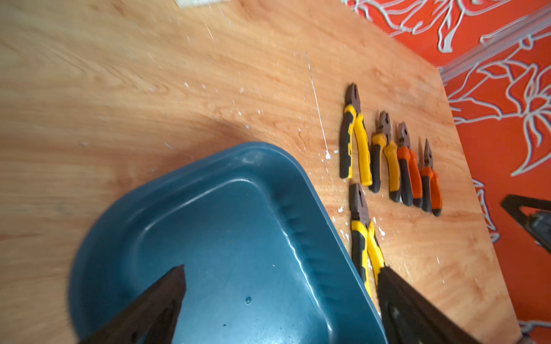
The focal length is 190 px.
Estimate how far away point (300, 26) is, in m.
0.343
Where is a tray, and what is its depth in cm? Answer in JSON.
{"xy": [232, 216], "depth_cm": 19.8}
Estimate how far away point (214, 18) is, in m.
0.255
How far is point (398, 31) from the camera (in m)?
0.546
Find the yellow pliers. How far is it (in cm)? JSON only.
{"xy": [366, 248], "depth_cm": 26.4}
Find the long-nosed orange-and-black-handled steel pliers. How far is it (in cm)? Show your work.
Pixel: (429, 177)
Opposite edges: (429, 143), (432, 213)
Size in the image = √((432 - 429)² + (213 - 143)²) = 70 px
Physical size ≈ 14.7 cm
Distance from the camera = focal length · physical size / size in the image = 190 · 14.7 / 70 = 39.9 cm
